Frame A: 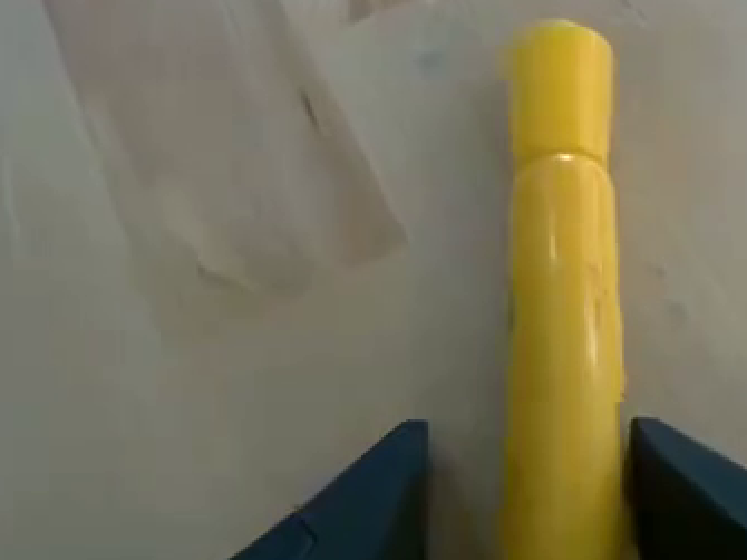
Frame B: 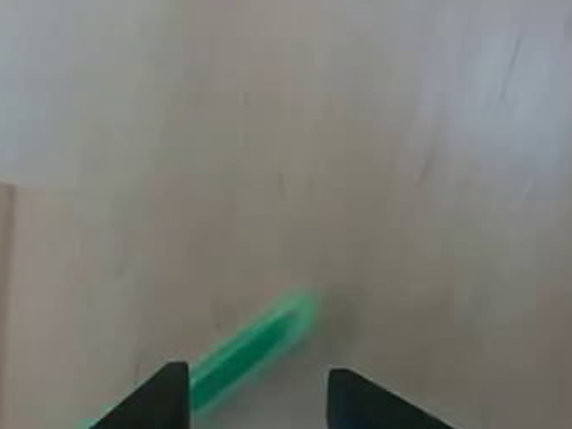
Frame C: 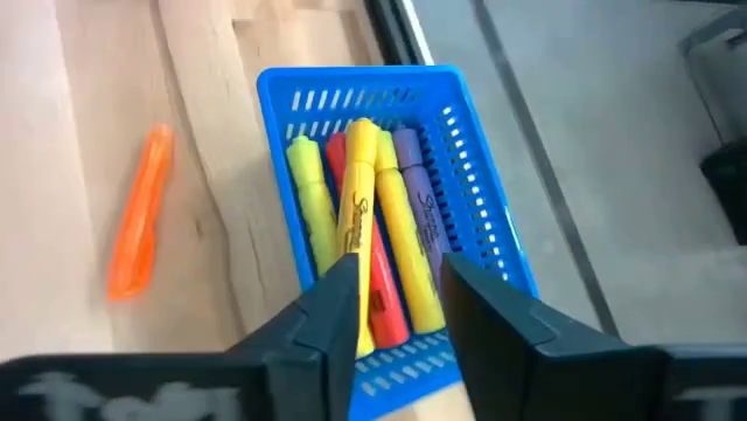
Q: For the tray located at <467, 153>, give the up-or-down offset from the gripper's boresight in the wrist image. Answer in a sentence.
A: To line the gripper up with the tray located at <467, 153> in its own frame, it must move 0.4 inches up.
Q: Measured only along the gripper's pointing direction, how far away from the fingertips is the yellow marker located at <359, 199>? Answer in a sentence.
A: Projected onto the approach axis, the distance from the fingertips to the yellow marker located at <359, 199> comes to 3.3 inches.
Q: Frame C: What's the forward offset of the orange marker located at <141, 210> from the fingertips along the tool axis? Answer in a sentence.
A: Along the tool axis, the orange marker located at <141, 210> sits beyond the tool tip by 2.8 inches.
